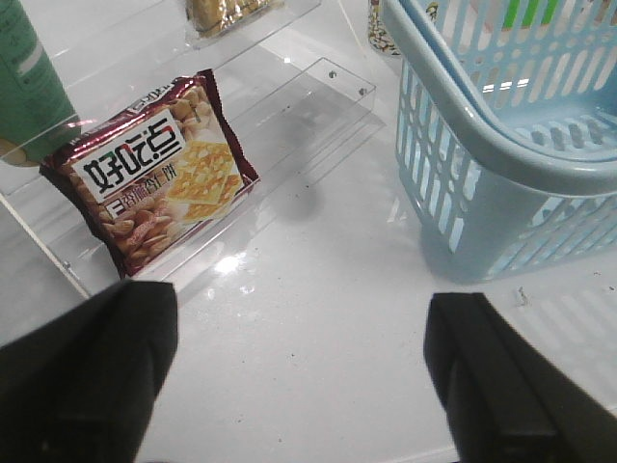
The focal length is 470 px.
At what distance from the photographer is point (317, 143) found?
0.508m

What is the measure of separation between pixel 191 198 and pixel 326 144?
0.559 feet

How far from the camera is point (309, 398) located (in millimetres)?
352

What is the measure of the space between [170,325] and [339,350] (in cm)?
28.6

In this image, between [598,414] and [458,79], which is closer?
[598,414]

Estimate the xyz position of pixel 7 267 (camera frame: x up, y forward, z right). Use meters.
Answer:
(-0.051, 0.422, -0.267)

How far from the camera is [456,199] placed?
0.350m

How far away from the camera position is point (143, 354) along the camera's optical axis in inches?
3.41

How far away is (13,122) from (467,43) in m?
0.363

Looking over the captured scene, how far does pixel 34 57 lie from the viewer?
0.308m

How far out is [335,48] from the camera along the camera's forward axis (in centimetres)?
60.7

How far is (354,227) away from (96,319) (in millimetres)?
362

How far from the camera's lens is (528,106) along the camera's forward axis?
19.71 inches

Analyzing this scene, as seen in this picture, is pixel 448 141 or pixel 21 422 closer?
pixel 21 422

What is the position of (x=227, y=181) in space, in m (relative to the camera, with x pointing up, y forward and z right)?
(0.025, 0.423, -0.074)

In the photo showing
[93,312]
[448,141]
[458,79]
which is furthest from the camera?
[448,141]

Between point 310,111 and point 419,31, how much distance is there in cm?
23.9

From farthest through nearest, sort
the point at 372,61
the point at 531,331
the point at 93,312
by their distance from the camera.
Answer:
1. the point at 372,61
2. the point at 531,331
3. the point at 93,312

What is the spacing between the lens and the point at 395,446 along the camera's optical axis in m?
0.333

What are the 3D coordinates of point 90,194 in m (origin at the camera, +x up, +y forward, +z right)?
(0.011, 0.338, -0.156)

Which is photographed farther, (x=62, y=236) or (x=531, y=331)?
(x=62, y=236)

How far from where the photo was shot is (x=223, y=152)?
408 mm

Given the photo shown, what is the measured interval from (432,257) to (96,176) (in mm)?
281
